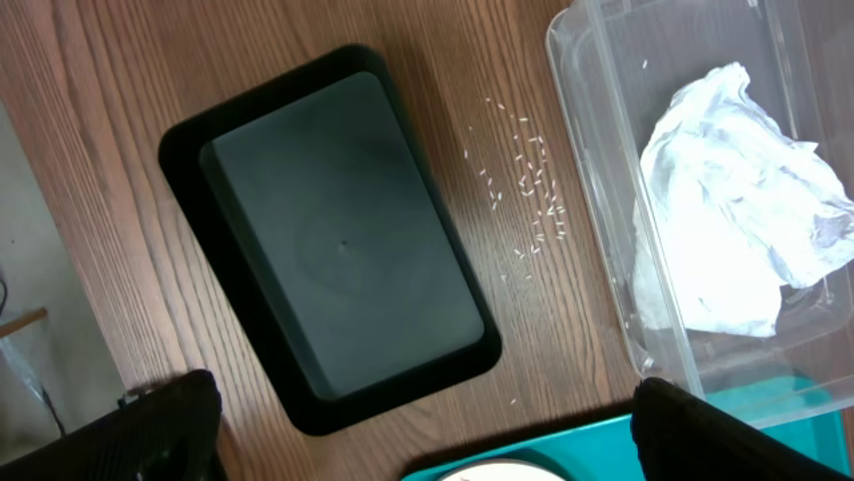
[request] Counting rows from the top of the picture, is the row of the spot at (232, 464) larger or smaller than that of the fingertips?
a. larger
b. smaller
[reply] a. larger
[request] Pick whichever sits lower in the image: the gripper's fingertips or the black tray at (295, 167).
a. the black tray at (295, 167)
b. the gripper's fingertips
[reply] b. the gripper's fingertips
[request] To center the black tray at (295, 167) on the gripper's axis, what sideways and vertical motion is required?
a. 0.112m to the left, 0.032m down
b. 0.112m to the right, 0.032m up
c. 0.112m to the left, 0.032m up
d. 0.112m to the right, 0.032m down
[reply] a. 0.112m to the left, 0.032m down
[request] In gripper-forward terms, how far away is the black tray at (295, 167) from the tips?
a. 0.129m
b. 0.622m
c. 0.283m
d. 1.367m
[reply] c. 0.283m
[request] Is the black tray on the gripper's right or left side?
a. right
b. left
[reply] b. left
